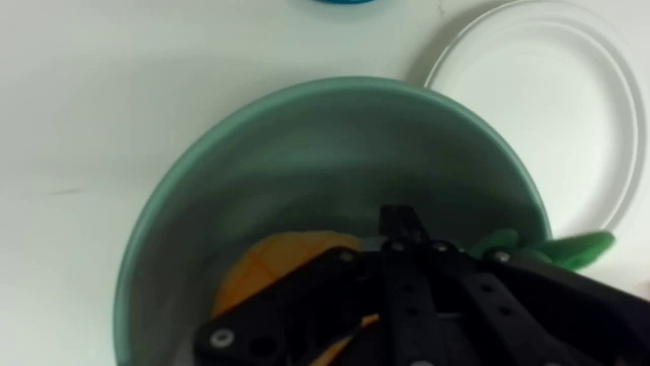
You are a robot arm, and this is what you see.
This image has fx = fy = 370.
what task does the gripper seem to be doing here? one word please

grasping

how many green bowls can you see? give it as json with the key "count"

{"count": 1}

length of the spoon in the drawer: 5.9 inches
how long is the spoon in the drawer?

5.9 inches

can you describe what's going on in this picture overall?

a black gripper is reaching over a round green container on a white surface, with an orange object with a criss-cross pattern and something green near its fingers. a white plate sits off to the right, and the edge of something blue shows at the top.

Straight-line distance, the spot at pixel (x=567, y=103) to the spot at pixel (x=23, y=247)?

32.7 cm

Find the distance between the white plate at (x=538, y=116) and the spot at pixel (x=68, y=117).

27.1 cm

